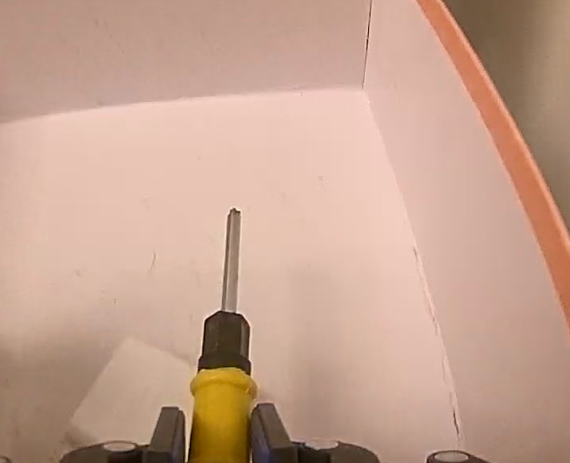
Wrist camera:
Query: Farther one, the yellow-handled screwdriver or pixel (49, 72)? Return JSON.
Result: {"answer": "pixel (49, 72)"}
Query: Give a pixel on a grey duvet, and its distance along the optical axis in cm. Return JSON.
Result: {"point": null, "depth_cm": null}
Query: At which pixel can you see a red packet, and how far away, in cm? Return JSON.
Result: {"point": null, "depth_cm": null}
Query: Can you see whether pixel (74, 272) or pixel (333, 79) is farther from the camera? Return JSON.
Result: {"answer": "pixel (333, 79)"}
